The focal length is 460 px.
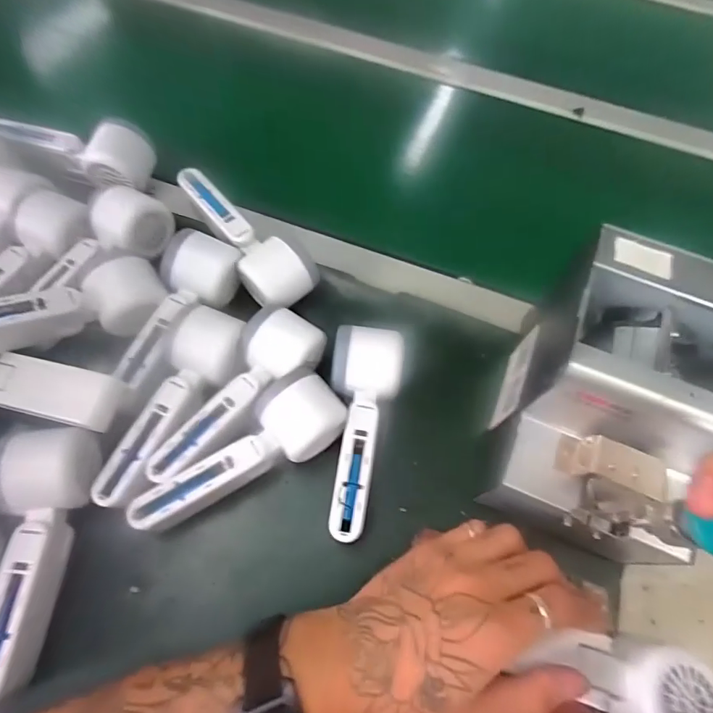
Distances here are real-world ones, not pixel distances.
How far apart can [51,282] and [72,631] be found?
10.54 inches

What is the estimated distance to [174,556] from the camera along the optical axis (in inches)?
13.56

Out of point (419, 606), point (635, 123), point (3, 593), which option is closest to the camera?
point (419, 606)

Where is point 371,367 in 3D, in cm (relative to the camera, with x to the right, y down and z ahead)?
(1.2, 0.8, 37.1)

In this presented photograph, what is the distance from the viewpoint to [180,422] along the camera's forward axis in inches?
13.90

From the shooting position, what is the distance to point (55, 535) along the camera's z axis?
319 mm

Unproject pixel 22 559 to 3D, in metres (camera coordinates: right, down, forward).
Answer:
(-0.219, 0.133, 0.303)

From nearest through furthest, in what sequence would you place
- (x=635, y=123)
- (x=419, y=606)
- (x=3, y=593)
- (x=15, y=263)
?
(x=419, y=606)
(x=3, y=593)
(x=15, y=263)
(x=635, y=123)

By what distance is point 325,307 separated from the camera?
0.429 meters

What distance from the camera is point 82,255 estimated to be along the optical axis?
400 millimetres

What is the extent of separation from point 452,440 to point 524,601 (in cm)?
17.0

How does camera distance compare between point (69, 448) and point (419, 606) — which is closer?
point (419, 606)

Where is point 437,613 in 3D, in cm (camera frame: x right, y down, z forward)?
(4.5, 14.2, 25.5)

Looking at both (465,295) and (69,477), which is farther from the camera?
(465,295)

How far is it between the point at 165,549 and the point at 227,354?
0.502 feet

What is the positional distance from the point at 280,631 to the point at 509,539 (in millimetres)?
151

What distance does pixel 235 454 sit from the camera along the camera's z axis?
337 millimetres

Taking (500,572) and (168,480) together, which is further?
(168,480)

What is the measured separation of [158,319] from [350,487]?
0.681 ft

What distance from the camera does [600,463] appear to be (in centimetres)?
28.4

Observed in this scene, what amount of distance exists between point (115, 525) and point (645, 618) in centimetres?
40.0

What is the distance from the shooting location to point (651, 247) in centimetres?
29.9

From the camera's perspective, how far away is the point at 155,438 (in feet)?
1.121
